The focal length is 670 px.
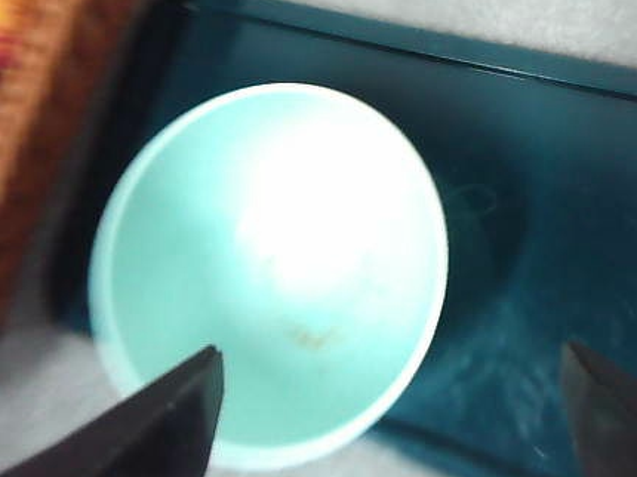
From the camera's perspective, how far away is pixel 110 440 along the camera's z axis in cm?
9.2

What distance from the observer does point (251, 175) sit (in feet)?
0.863

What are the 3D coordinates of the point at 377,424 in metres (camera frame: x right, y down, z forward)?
(0.022, 0.070, 0.255)

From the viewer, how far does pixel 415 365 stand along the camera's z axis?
0.198 metres

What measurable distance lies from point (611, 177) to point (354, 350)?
0.116 meters

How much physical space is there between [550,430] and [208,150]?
159mm

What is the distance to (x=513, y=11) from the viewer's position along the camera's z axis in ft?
0.859

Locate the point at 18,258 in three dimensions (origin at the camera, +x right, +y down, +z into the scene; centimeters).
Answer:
(-13.3, 0.8, 31.6)

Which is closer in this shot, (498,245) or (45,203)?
(498,245)

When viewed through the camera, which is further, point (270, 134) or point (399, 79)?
point (399, 79)

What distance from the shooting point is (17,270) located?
0.319 m

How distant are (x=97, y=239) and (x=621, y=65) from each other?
0.761ft

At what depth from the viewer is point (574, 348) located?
0.114 meters

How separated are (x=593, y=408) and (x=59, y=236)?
0.269m

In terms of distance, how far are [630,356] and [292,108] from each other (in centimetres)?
14.7

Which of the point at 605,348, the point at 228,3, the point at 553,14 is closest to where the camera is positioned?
the point at 605,348

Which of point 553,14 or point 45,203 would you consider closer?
point 553,14

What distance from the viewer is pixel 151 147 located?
9.40 inches

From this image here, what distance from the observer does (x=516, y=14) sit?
0.857 feet

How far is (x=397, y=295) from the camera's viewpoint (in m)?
0.251

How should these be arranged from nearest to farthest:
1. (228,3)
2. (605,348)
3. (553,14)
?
(605,348) < (553,14) < (228,3)

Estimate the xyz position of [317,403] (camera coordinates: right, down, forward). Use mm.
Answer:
(0, 56, 231)

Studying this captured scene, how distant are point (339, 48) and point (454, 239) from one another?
0.097 metres
